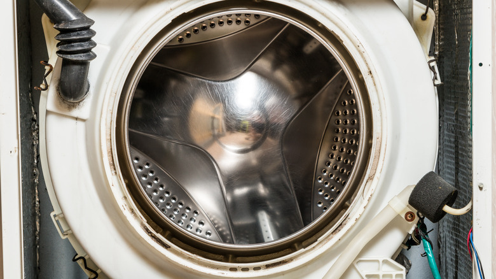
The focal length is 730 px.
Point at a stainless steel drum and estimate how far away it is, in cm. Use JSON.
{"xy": [245, 134], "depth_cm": 103.9}
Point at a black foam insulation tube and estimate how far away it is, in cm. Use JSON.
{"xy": [432, 196], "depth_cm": 81.8}
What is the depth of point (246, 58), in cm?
103.8
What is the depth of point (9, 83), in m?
0.776
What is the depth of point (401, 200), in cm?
85.4
